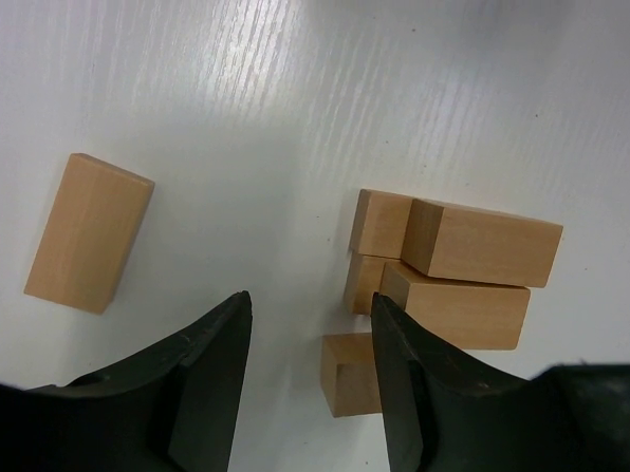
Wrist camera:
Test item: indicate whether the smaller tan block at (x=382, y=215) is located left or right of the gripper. Right, no doubt.
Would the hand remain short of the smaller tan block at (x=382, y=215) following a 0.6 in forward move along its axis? Yes.
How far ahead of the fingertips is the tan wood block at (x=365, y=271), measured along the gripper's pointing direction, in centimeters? 1.7 cm from the fingertips.
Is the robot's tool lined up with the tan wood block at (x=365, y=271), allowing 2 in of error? Yes.
